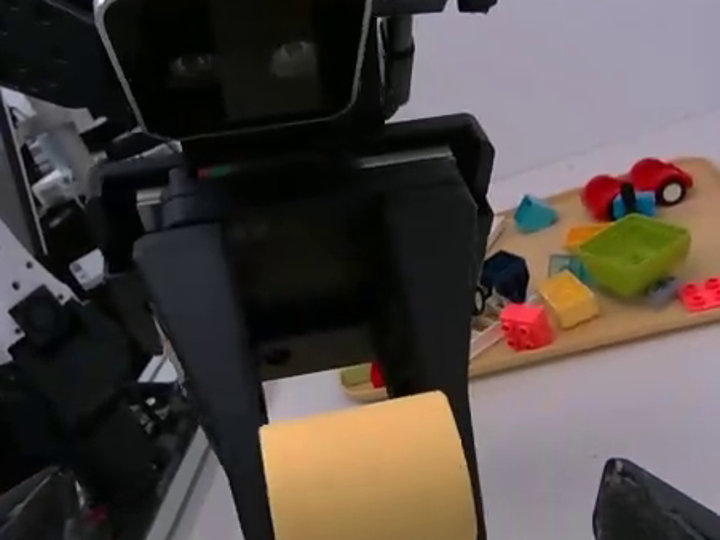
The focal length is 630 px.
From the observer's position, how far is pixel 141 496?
1.556 ft

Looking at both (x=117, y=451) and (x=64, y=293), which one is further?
(x=117, y=451)

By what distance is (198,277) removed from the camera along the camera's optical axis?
129 mm

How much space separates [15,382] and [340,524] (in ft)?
1.223

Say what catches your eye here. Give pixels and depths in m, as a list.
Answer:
- green block [636,256]: 0.518 m

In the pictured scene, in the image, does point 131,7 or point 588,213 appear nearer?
point 131,7

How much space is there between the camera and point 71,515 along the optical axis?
0.074 meters

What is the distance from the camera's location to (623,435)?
0.409 meters

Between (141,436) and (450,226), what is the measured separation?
419 millimetres

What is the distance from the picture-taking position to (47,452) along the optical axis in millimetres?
429

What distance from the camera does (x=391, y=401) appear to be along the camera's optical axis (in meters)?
0.108

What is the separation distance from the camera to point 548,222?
0.671m

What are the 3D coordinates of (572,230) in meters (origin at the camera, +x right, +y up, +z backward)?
(0.200, 0.037, -0.598)

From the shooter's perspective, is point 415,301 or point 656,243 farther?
point 656,243

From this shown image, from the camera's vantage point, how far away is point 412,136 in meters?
0.159

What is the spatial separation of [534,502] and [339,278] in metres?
0.292

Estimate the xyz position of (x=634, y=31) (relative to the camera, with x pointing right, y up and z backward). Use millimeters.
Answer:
(316, 275, -728)

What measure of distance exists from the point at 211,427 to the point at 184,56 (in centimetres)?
6.8
